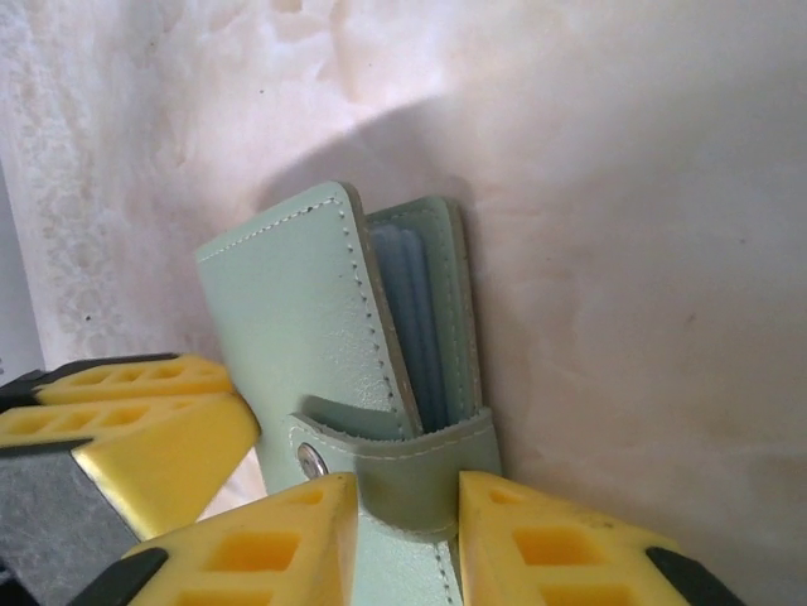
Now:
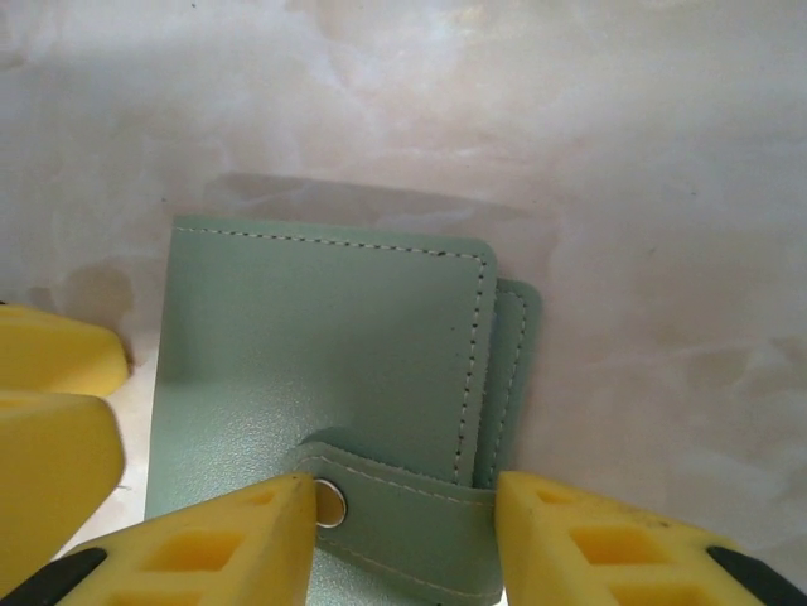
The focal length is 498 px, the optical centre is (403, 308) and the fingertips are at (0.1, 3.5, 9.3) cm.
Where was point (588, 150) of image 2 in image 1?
[602, 194]
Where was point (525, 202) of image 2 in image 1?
[539, 260]
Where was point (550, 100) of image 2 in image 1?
[556, 136]
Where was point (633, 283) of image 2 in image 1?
[671, 357]
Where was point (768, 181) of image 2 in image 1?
out of view
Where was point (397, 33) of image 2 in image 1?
[403, 85]
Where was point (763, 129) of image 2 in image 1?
out of view
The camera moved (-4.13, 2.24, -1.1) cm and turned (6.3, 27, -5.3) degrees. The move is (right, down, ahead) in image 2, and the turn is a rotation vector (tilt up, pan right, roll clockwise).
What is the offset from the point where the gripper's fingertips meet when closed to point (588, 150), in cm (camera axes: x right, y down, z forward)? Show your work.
In image 1: (602, 194)
Lens distortion: small
Corrected for the turn = (602, 194) rotated by (-6.3, -27, 5.3) degrees = (363, 264)
Disparity in x = 363 - 588 = -225 px
Pixels from centre = 363 - 403 = -40 px
Depth = (focal length * move right - pixels from centre * move ahead) / disparity = (498 * (-4.13) - (-40) * (-1.1)) / (-225) = (-2056.74 - 44) / (-225) = -2100.74 / (-225) = 9.3 cm
Right of the camera = (x - centre x) * depth / focal length = (588 - 403) * 9.3 / 498 = 3.5 cm
Down from the camera = (y - centre y) * depth / focal length = (150 - 308) * 9.3 / 498 = -3.0 cm
From the fingertips = (right, down, depth) - fingertips = (3.5, -3.0, 9.3) - (0.1, 3.5, 9.3) = (3.4, -6.5, 0.0) cm
Would the fingertips close on that exact spot? no
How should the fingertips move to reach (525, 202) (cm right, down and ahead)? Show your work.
In image 1: (539, 260)
Lens distortion: small
Corrected for the turn = (539, 260) rotated by (-6.3, -27, 5.3) degrees = (301, 318)
Disparity in x = 301 - 525 = -224 px
Pixels from centre = 301 - 403 = -102 px
Depth = (focal length * move right - pixels from centre * move ahead) / disparity = (498 * (-4.13) - (-102) * (-1.1)) / (-224) = (-2056.74 - 112.2) / (-224) = -2168.94 / (-224) = 9.7 cm
Right of the camera = (x - centre x) * depth / focal length = (525 - 403) * 9.7 / 498 = 2.4 cm
Down from the camera = (y - centre y) * depth / focal length = (202 - 308) * 9.7 / 498 = -2.1 cm
From the fingertips = (right, down, depth) - fingertips = (2.4, -2.1, 9.7) - (0.1, 3.5, 9.3) = (2.3, -5.6, 0.4) cm
Would the fingertips close on that exact spot? no
